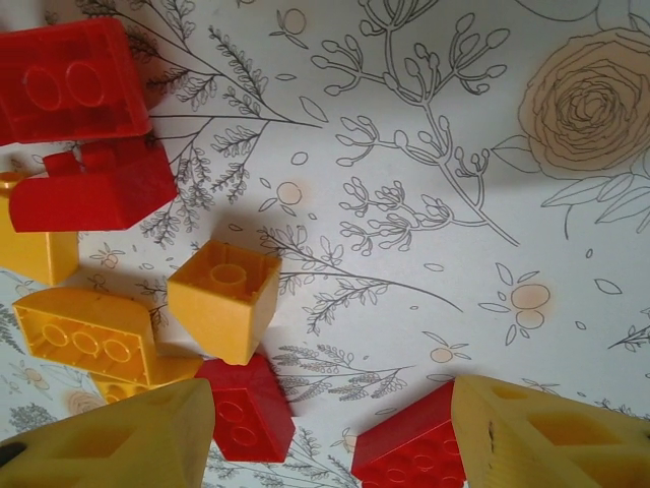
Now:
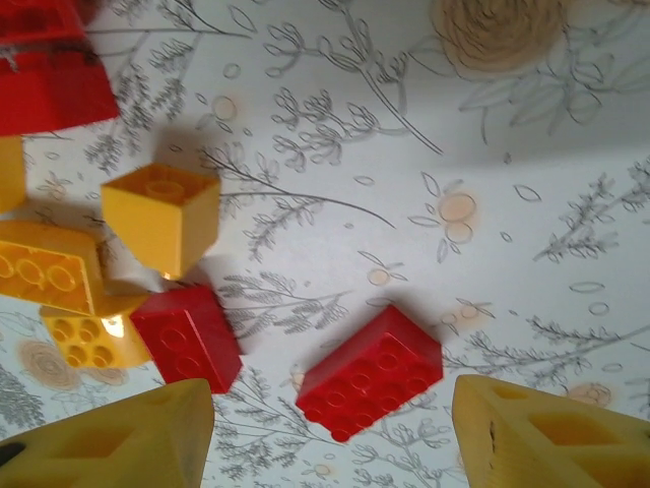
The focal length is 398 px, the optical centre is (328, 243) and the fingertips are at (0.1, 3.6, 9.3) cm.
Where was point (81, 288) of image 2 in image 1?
[138, 361]
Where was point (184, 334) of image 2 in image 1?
[241, 408]
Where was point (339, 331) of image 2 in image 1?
[396, 400]
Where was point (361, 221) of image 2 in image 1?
[427, 303]
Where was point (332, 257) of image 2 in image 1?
[394, 335]
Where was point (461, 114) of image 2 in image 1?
[543, 210]
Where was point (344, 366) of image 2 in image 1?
[405, 443]
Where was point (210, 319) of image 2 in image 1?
[264, 387]
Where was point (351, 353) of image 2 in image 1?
[409, 425]
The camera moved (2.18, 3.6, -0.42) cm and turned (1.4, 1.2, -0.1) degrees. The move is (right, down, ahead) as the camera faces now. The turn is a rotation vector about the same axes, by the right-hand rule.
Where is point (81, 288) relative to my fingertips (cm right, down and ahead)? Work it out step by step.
In image 1: (138, 361)
Lens distortion: small
Corrected for the turn = (138, 361) rotated by (-1.4, -1.2, 0.1) degrees = (126, 373)
Disparity in y = 373 − 288 = 85 px
Pixels from centre = 373 − 243 = 130 px
Depth = (focal length × move down − pixels from centre × move ahead) / disparity = (398 × 3.6 − 130 × (-0.42)) / 85 = (1432.8 − (-54.6)) / 85 = 1487.4 / 85 = 17.5 cm
Right of the camera = (x − centre x) × depth / focal length = (81 − 328) × 17.5 / 398 = -10.9 cm
Down from the camera = (y − centre y) × depth / focal length = (288 − 243) × 17.5 / 398 = 2.0 cm
Offset = (right, down, depth) − fingertips = (-10.9, 2.0, 17.5) − (0.1, 3.6, 9.3) = (-11.0, -1.6, 8.2) cm
Would closing now pinch that exact spot? no
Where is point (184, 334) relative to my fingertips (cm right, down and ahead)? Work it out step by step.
In image 1: (241, 408)
Lens distortion: small
Corrected for the turn = (241, 408) rotated by (-1.4, -1.2, 0.1) degrees = (231, 420)
Disparity in y = 420 − 334 = 86 px
Pixels from centre = 420 − 243 = 177 px
Depth = (focal length × move down − pixels from centre × move ahead) / disparity = (398 × 3.6 − 177 × (-0.42)) / 86 = (1432.8 − (-74.34)) / 86 = 1507.14 / 86 = 17.5 cm
Right of the camera = (x − centre x) × depth / focal length = (184 − 328) × 17.5 / 398 = -6.3 cm
Down from the camera = (y − centre y) × depth / focal length = (334 − 243) × 17.5 / 398 = 4.0 cm
Offset = (right, down, depth) − fingertips = (-6.3, 4.0, 17.5) − (0.1, 3.6, 9.3) = (-6.4, 0.4, 8.2) cm
Would closing now pinch that exact spot? no
